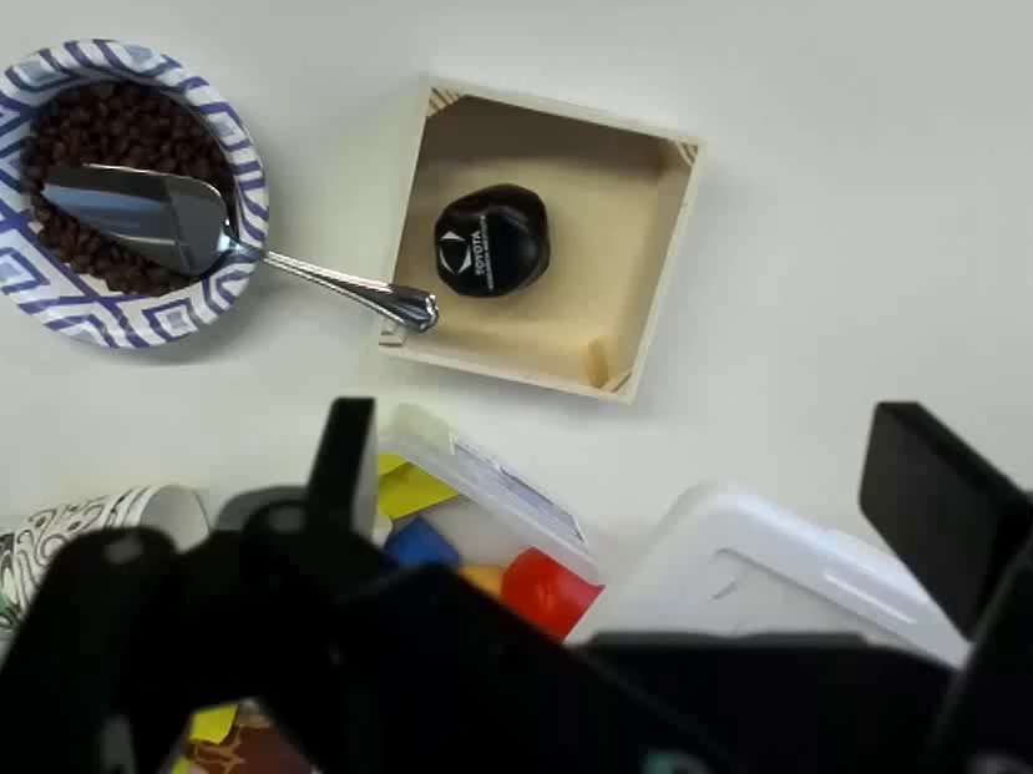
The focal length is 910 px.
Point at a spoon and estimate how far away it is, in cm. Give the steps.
Location: (158, 211)
Edges: (53, 167), (426, 330)
Size in the image = sqrt((426 - 53)^2 + (330 - 167)^2) = 407 px
Actual size ≈ 21.1 cm
Distance = focal length * actual size / size in the image = 910 * 21.1 / 407 = 47.2 cm
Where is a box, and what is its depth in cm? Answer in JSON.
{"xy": [557, 335], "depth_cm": 49.7}
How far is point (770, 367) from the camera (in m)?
0.503
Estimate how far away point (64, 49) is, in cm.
43.0
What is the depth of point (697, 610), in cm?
41.7
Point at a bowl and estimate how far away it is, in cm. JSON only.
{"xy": [104, 317], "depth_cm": 47.4}
